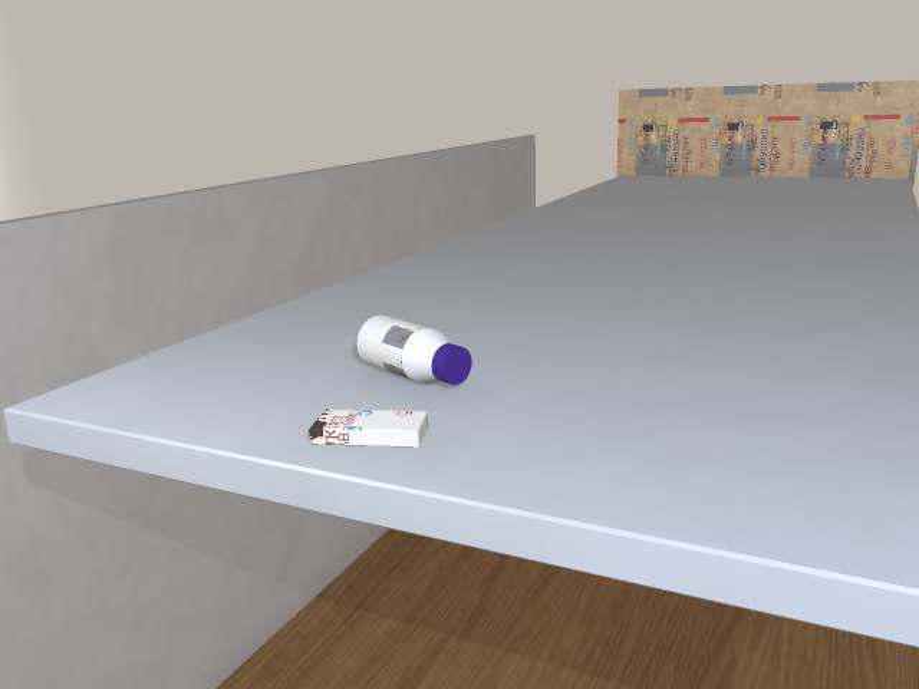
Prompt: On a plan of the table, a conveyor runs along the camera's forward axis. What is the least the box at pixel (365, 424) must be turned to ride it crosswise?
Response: Approx. 8°

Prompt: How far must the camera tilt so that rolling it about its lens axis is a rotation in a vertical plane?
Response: Approx. 17°

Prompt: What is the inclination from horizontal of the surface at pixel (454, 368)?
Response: Approx. 90°

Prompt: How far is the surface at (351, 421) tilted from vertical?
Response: Approx. 90°

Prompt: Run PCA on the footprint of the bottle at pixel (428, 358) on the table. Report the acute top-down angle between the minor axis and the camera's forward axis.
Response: Approx. 48°

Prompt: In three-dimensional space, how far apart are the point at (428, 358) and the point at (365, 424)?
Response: Approx. 9.8 cm

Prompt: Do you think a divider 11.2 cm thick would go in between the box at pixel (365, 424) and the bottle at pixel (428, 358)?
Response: No

